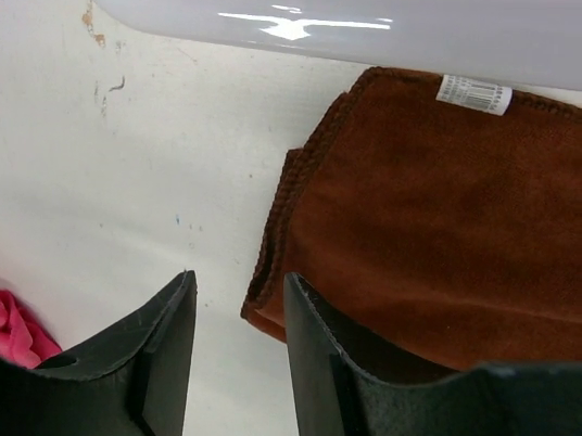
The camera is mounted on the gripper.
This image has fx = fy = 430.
1. Turned upside down by a half turn, would the image show the rust-brown towel at column 428, row 214 in its right half?
No
2. To put the rust-brown towel at column 428, row 214 at the image centre by sliding the object itself, should it move right or left?
Left
